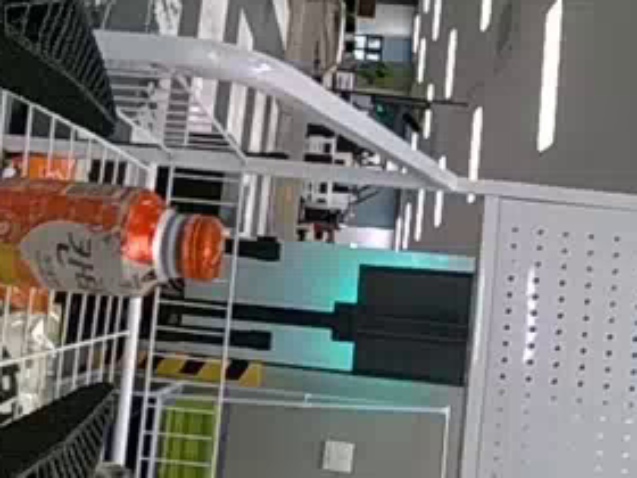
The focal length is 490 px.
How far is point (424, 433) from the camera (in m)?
2.080
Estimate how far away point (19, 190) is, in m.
0.277
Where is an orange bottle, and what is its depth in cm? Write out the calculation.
Pixel: (76, 237)
Edge pixels: (93, 293), (103, 184)
Size in pixels = √((103 − 93)² + (293 − 184)²) = 109 px
Actual size ≈ 6.0 cm
Distance from the camera = focal length × actual size / size in pixels = 490 × 6.0 / 109 = 27.0 cm
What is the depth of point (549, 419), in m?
0.475
